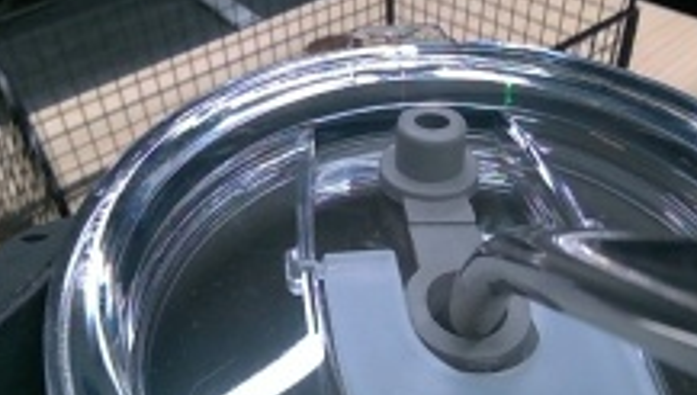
Question: How far back from the lens is the spot at pixel (586, 4)?
A: 61.5 centimetres B: 34.8 centimetres
Answer: A

Question: Which is at a greater distance from the camera, the spot at pixel (94, 123) or the spot at pixel (300, 11)?
A: the spot at pixel (300, 11) B: the spot at pixel (94, 123)
Answer: A

Question: What's the range from the camera to the spot at pixel (550, 1)?
A: 36.9 centimetres B: 62.5 centimetres
Answer: B

Question: Estimate the distance between the camera and the spot at pixel (197, 75).
A: 80.1 centimetres B: 55.0 centimetres C: 116.6 centimetres D: 169.6 centimetres
Answer: B

Question: Distance from camera to the spot at pixel (573, 30): does it exceed 40 centimetres?
A: No B: Yes
Answer: B

Question: Tell me how far into the scene the spot at pixel (313, 11) sits, measured from the camera.
A: 97.2 centimetres B: 62.8 centimetres C: 150.6 centimetres D: 233.4 centimetres
Answer: B

